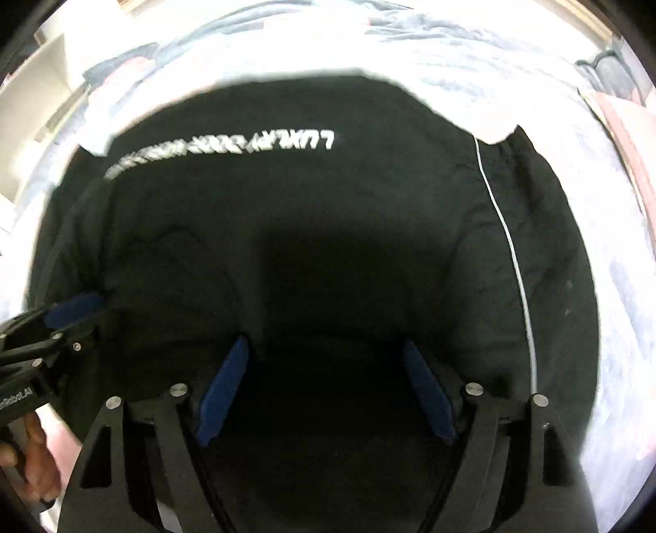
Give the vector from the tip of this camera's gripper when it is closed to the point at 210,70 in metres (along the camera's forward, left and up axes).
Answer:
(0.156, 0.202, 0.370)

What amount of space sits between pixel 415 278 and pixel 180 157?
0.559ft

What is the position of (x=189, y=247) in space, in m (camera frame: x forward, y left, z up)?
(0.124, 0.079, 0.013)

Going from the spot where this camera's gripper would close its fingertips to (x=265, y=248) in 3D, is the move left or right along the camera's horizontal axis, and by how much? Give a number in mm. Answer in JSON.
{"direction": "left", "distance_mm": 34}

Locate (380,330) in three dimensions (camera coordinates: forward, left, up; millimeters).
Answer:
(118, -25, -30)

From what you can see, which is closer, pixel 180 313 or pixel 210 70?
pixel 180 313

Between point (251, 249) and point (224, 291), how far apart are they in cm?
2.6

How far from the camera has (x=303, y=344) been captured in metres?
0.11

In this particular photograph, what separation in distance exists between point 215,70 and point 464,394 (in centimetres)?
48.7

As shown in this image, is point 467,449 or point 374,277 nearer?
point 467,449

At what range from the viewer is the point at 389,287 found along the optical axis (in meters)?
0.12

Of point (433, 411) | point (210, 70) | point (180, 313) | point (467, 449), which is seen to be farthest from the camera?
point (210, 70)

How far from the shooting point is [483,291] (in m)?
0.12

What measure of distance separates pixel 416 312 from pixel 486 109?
0.991 feet

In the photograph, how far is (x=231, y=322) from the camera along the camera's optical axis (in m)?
0.12

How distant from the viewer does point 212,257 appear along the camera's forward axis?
4.86 inches

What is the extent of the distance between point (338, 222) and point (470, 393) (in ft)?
0.33

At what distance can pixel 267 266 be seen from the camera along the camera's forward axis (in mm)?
123

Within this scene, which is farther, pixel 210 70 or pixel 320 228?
pixel 210 70

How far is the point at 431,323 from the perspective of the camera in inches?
4.77

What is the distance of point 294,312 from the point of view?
11.8cm

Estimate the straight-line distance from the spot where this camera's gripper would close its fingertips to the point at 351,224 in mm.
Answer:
61

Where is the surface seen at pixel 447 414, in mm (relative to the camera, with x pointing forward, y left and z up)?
(63, -37, -46)

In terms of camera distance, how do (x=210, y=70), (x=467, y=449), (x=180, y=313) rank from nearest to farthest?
(x=467, y=449) → (x=180, y=313) → (x=210, y=70)

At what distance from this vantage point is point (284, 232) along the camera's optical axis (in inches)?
5.02

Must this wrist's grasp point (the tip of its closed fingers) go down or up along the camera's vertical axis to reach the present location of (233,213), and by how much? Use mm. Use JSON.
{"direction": "up", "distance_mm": 67}

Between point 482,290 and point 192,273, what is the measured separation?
6.37 inches
